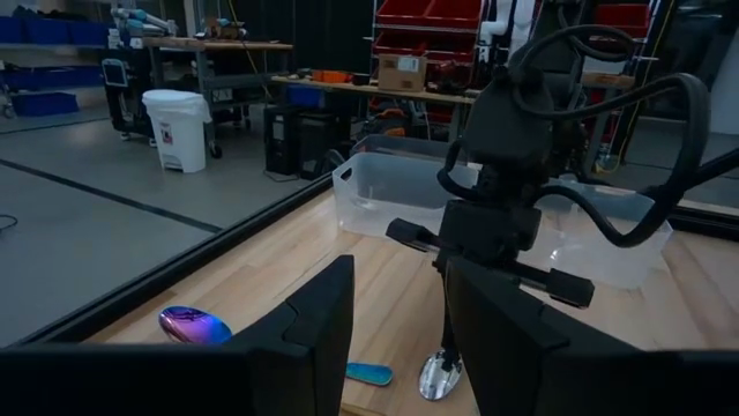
The range from the camera to the surface at (443, 17) is 344 centimetres.
The direct distance between the surface at (443, 17) and the surface at (64, 37) works out to 419 centimetres.
Measured from the camera, the surface at (161, 230) is 211 centimetres away.
The surface at (181, 51) lies at roughly 345 centimetres from the camera.
